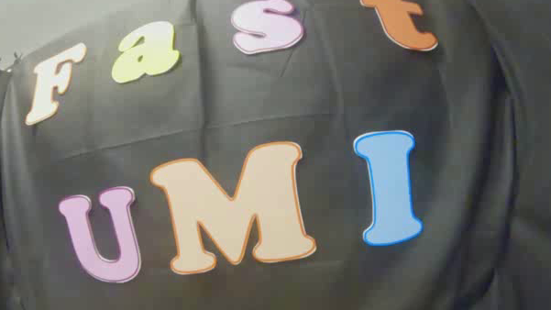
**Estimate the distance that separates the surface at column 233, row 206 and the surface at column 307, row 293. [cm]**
30.8cm

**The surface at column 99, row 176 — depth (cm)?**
70.8cm

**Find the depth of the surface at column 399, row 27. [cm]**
72.7cm

